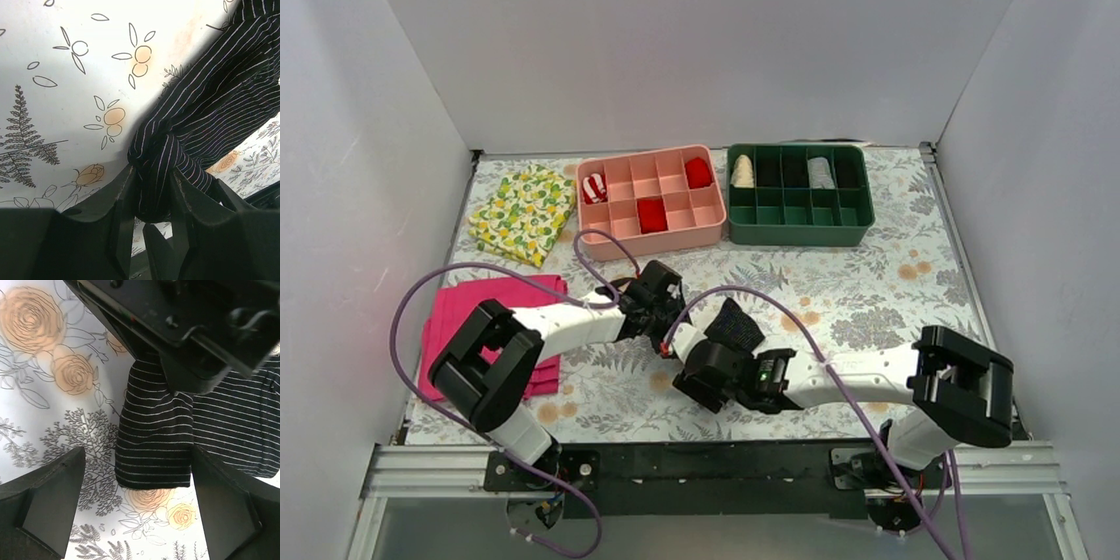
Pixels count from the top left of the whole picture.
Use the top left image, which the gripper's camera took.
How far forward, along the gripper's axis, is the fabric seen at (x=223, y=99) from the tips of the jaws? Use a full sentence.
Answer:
Along where the gripper points, the separation between its tips and the fabric seen at (x=223, y=99) is 2.8 centimetres.
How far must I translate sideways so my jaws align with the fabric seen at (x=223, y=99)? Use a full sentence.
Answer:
To be in line with the fabric seen at (x=223, y=99), the fingertips should slide 4.3 centimetres to the right.
